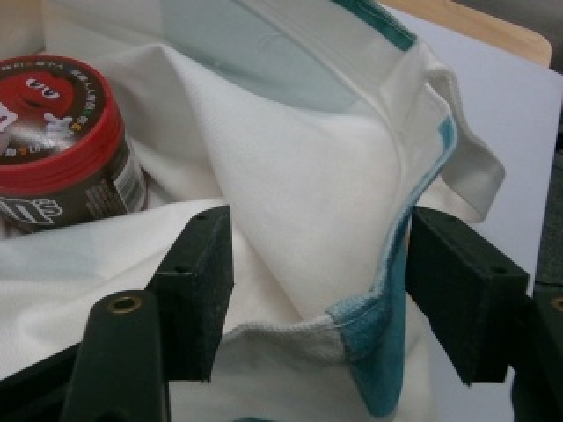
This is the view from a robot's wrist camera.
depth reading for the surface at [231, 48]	0.191 m.
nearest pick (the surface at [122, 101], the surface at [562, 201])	The surface at [122, 101].
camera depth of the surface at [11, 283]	0.152 m.
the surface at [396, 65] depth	0.165 m.
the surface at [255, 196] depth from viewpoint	0.153 m.
